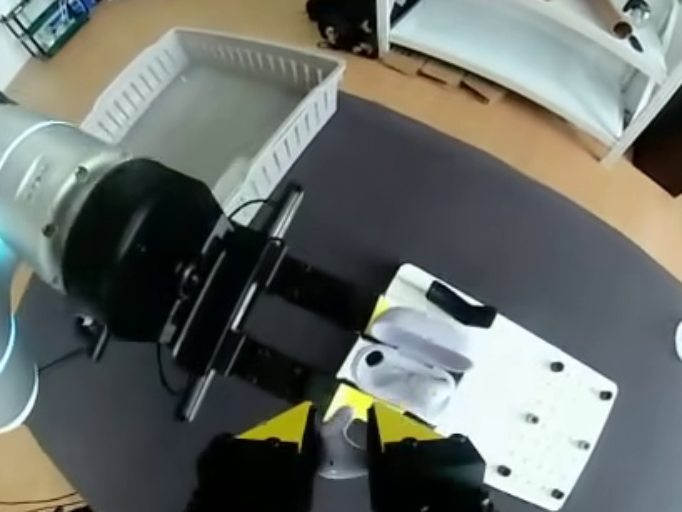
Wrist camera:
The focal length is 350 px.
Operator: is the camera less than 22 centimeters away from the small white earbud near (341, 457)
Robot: yes
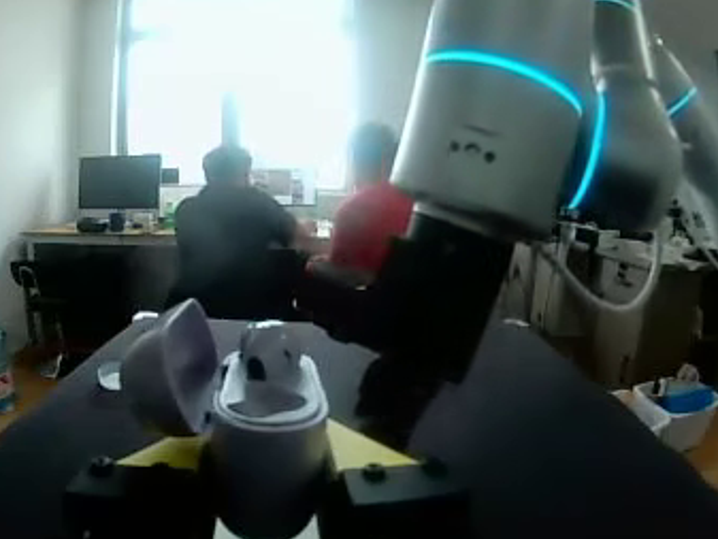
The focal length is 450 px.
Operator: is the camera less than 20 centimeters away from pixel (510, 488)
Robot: no
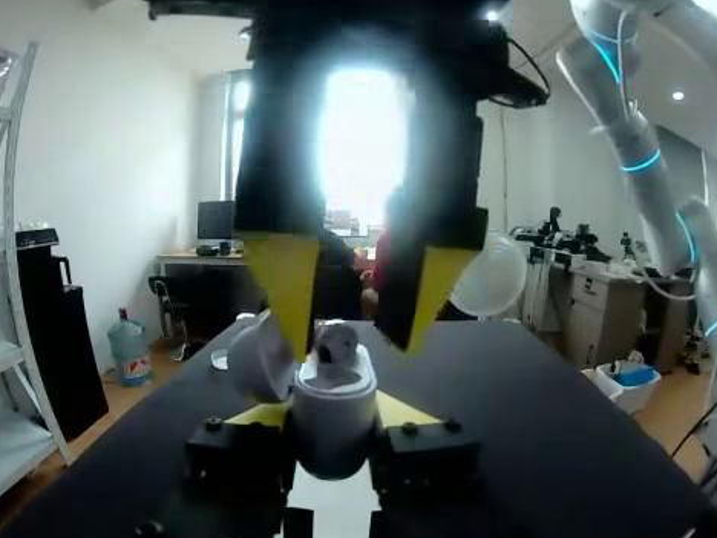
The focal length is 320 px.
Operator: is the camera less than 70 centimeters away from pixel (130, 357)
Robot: no
